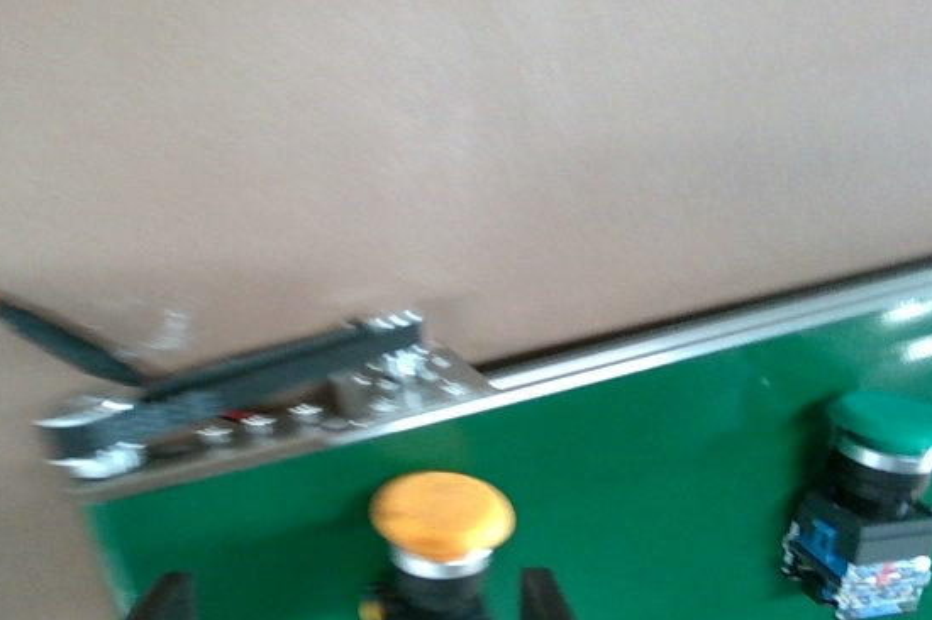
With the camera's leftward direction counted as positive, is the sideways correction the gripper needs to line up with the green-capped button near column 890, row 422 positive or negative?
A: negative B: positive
A
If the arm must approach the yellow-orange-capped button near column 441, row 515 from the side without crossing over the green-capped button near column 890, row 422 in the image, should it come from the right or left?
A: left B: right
A
